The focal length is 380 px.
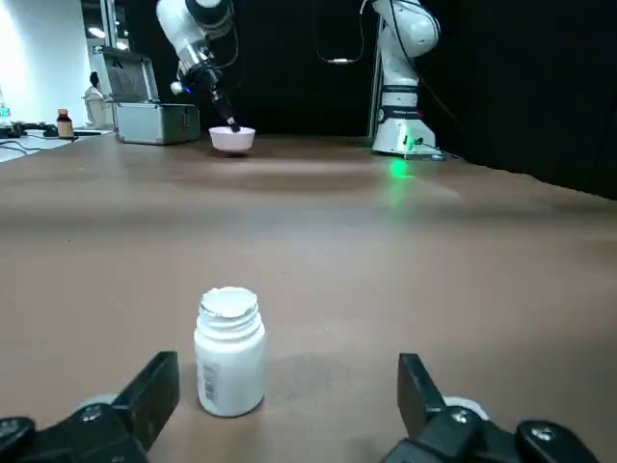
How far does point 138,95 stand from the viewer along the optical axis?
1294mm

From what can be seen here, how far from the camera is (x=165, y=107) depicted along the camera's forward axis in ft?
3.77

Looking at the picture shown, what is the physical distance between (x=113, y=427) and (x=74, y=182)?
658mm

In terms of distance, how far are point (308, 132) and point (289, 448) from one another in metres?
1.72

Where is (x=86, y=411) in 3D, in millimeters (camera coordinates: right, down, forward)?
(-58, 45, 96)

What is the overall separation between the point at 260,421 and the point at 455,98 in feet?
3.96

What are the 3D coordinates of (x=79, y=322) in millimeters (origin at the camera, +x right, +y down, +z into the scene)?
(-154, 57, 248)

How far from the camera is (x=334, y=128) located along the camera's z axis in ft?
5.91

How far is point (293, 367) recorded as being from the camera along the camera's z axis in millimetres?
216

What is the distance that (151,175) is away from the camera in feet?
2.37

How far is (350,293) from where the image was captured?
1.001 ft

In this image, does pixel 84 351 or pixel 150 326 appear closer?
pixel 84 351

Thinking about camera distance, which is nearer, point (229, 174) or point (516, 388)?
point (516, 388)

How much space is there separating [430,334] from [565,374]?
0.08 meters

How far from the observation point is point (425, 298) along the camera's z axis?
30.2 cm

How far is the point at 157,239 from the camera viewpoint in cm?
39.9

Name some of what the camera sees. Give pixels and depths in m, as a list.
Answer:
- box (154, 123): 1.143 m

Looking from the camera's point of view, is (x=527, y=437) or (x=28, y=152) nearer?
(x=527, y=437)
